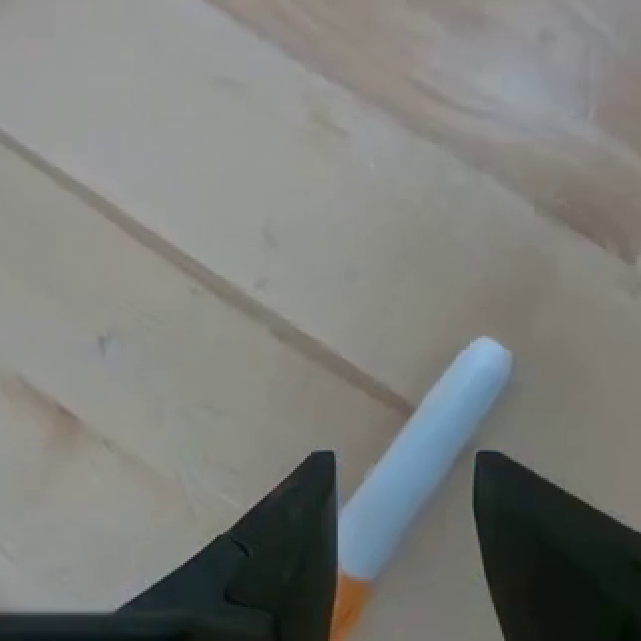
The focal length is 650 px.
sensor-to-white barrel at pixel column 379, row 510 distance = 4.7in
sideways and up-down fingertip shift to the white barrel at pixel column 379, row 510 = left by 0.2in, down by 0.5in
